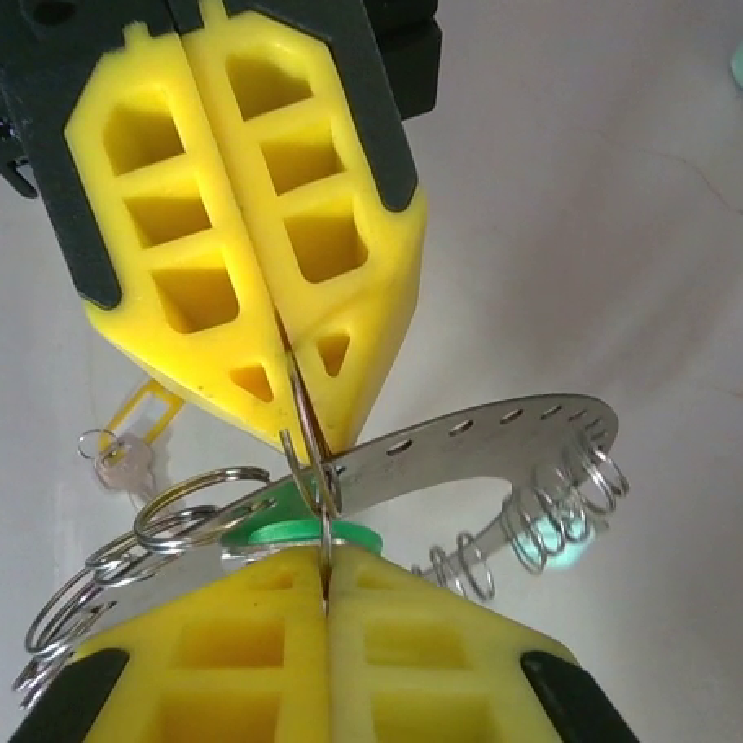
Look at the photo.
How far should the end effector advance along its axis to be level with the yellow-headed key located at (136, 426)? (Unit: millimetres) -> ~182 millimetres
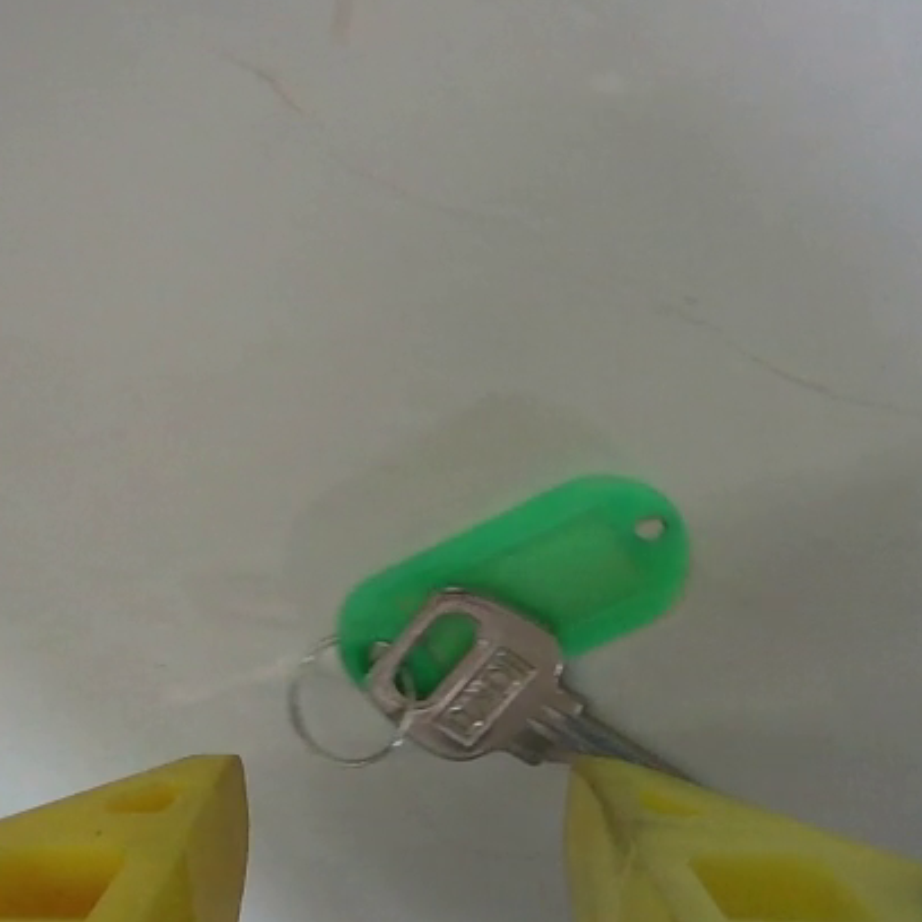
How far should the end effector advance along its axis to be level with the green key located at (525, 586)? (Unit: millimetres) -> ~28 millimetres
